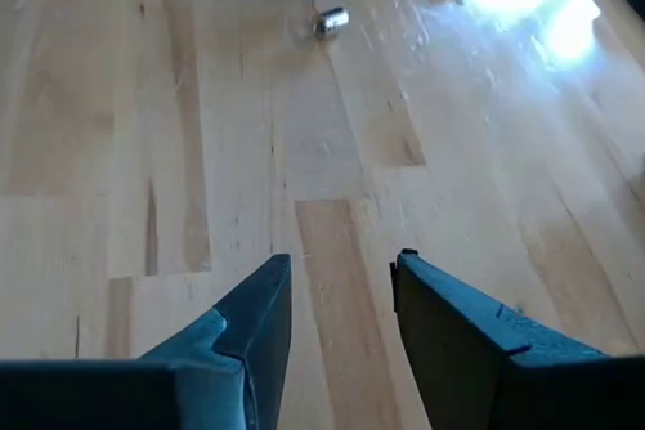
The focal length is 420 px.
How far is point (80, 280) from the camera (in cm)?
17.2
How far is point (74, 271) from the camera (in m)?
0.173
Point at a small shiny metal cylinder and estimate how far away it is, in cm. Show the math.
Position in the image: (331, 22)
Opposite edges: (313, 31), (348, 14)
Span in the image = sqrt((348 - 313)**2 + (31 - 14)**2) = 39 px
True span ~ 2.8 cm
Depth = focal length * true span / span in the image = 420 * 2.8 / 39 = 30.2 cm
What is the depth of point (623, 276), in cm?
24.5
